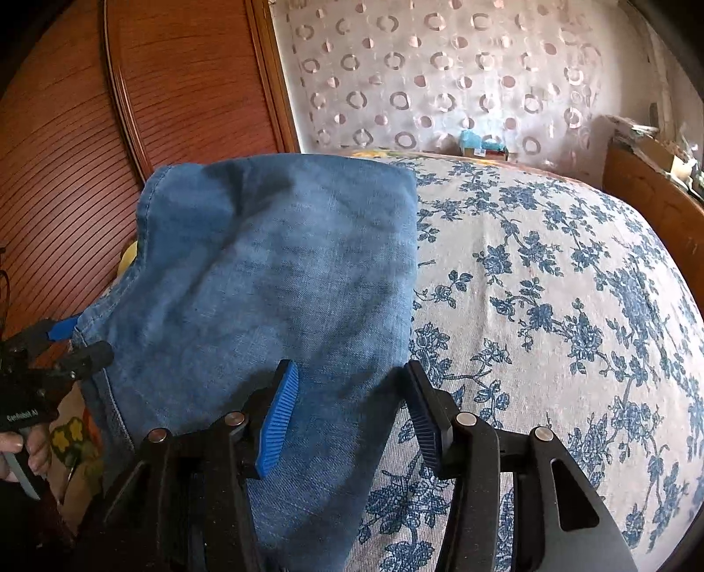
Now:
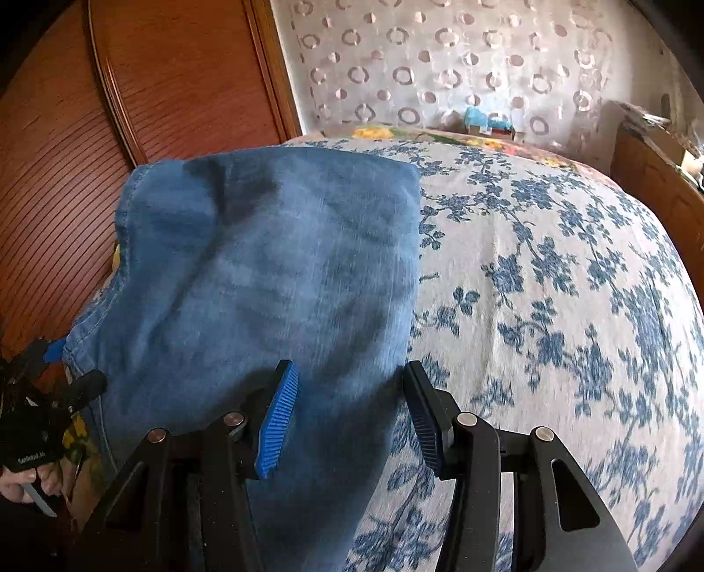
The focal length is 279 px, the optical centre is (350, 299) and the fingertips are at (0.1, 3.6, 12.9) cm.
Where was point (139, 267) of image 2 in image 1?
[156, 258]
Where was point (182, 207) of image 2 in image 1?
[201, 204]
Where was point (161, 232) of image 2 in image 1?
[180, 225]
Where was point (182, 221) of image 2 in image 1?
[200, 215]
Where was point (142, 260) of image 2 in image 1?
[160, 251]
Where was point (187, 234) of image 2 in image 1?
[204, 228]
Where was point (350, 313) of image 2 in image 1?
[358, 286]
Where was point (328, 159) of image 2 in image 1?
[336, 164]
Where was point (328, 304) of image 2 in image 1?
[339, 277]
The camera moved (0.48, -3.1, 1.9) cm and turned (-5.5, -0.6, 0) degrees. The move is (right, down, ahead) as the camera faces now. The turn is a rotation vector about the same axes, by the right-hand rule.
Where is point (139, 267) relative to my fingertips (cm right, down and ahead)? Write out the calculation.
In image 1: (156, 258)
Lens distortion: too large to triangulate
Depth ≈ 17.8 cm
Right of the camera ≈ -17.2 cm
Down from the camera ≈ -2.6 cm
Offset = (right, down, depth) - fingertips = (-17.2, -2.6, 17.8) - (0.1, 3.6, 12.9) = (-17.3, -6.2, 4.9) cm
Would closing now pinch that exact spot? no
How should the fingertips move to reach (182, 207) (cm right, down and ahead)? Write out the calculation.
In image 1: (201, 204)
Lens distortion: large, but it mostly cancels out here
Corrected for the turn = (201, 204) rotated by (5.5, 0.6, 0) degrees = (199, 174)
Disparity in y = 174 - 207 = -33 px
Pixels from centre = 174 - 299 = -125 px
Depth = (focal length × move down - pixels from centre × move ahead) / disparity = (279 × (-3.1) - (-125) × 1.9) / (-33) = (-864.9 - (-237.5)) / (-33) = -627.4 / (-33) = 19.0 cm
Right of the camera ≈ -13.9 cm
Down from the camera ≈ -7.6 cm
Offset = (right, down, depth) - fingertips = (-13.9, -7.6, 19.0) - (0.1, 3.6, 12.9) = (-14.0, -11.2, 6.1) cm
Would closing now pinch that exact spot? no
